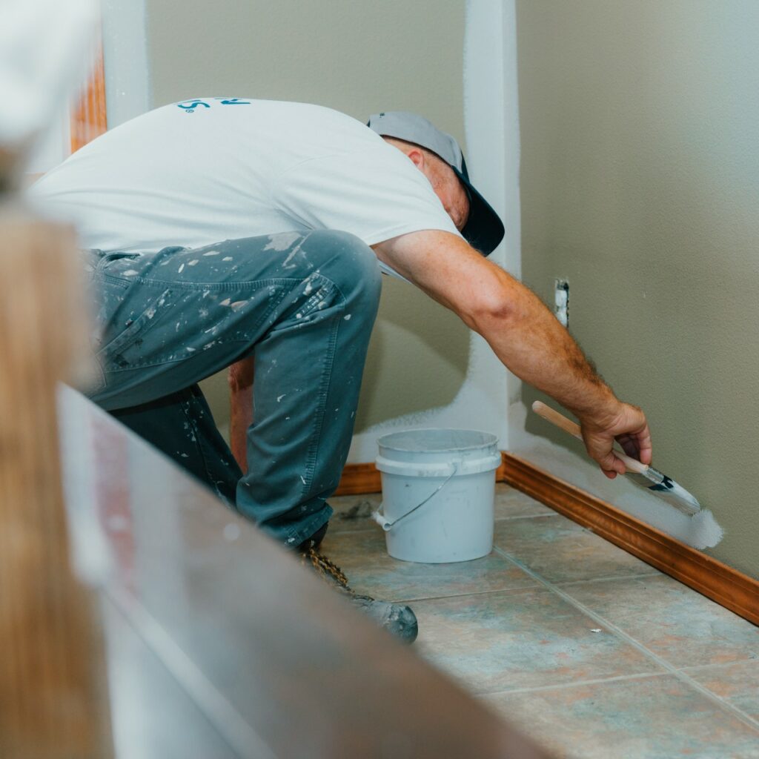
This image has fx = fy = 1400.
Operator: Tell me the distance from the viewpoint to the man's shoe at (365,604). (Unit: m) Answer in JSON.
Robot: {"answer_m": 2.15}
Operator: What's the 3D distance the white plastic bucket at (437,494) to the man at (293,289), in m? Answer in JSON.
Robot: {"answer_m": 0.58}
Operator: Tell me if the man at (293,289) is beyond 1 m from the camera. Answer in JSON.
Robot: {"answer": true}
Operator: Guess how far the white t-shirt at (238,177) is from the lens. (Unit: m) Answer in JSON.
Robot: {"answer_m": 2.23}
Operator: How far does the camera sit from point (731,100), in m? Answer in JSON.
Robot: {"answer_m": 2.23}
